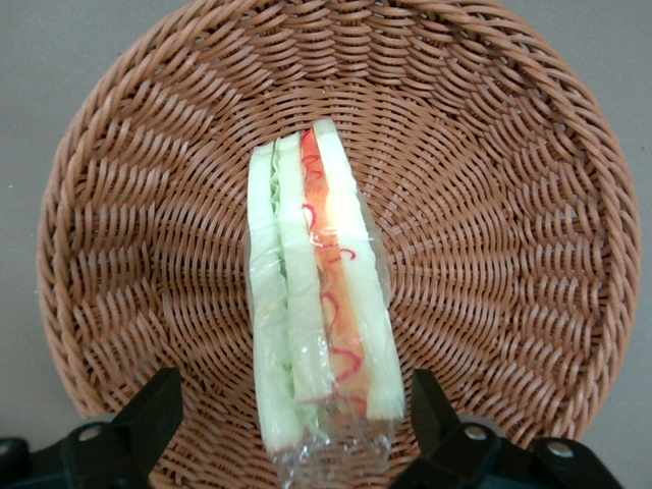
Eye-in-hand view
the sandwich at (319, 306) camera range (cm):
13.8
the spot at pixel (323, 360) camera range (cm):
12.8
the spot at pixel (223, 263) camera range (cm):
23.4
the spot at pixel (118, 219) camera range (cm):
21.1
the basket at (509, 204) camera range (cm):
23.0
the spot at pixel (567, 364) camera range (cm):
20.5
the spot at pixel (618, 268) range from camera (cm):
19.0
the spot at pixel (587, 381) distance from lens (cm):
19.6
